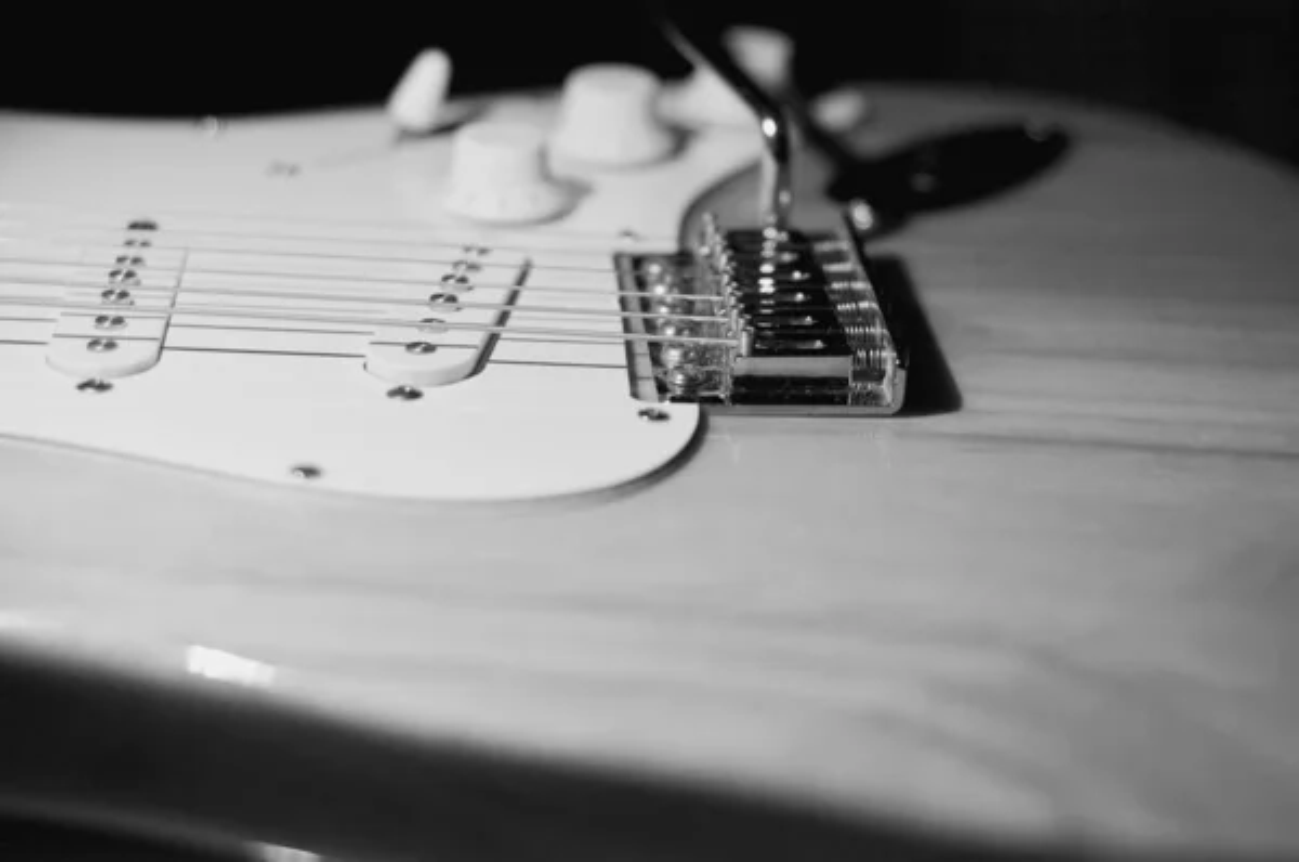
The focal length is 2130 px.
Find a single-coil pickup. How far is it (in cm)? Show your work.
Location: (447, 321)
Edges: (379, 377), (522, 258)
Span in the image = sqrt((522 - 379)^2 + (377 - 258)^2) = 186 px
Actual span: about 3.0 cm
Depth = focal length * actual span / span in the image = 2130 * 3.0 / 186 = 34.4 cm
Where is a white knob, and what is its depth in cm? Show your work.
Location: (503, 176)
Edges: (451, 152), (570, 206)
Span in the image = sqrt((570 - 451)^2 + (206 - 152)^2) = 131 px
Actual span: about 2.4 cm
Depth = focal length * actual span / span in the image = 2130 * 2.4 / 131 = 39.0 cm
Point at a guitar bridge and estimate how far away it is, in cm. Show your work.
Location: (763, 323)
Edges: (622, 306), (901, 343)
Span in the image = sqrt((901 - 622)^2 + (343 - 306)^2) = 281 px
Actual span: about 4.5 cm
Depth = focal length * actual span / span in the image = 2130 * 4.5 / 281 = 34.1 cm
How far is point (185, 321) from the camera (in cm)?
34.4
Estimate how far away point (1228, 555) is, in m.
0.306
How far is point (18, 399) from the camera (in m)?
0.323
